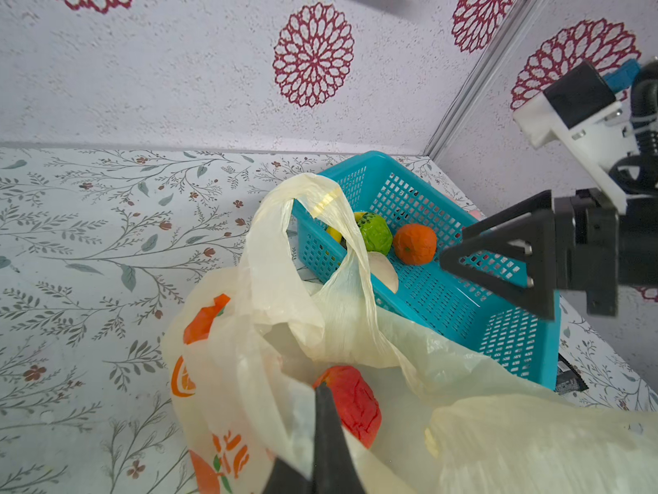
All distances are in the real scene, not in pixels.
the point at <358, 199> to the point at <141, 154> dist: 15 inches
closest between the point at <358, 199> and the point at <616, 171>: the point at <616, 171>
line length the point at <616, 171> to the point at <478, 232>: 4 inches
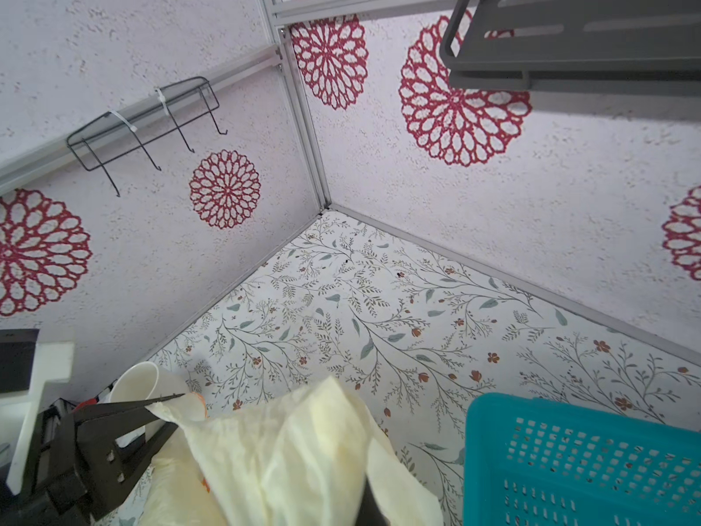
the point at <654, 112> to the point at <526, 298> dist: 11 inches
closest between the point at <238, 203> and the point at <255, 381>: the point at <255, 381>
line length the point at <253, 264> to the point at <255, 381>: 14 inches
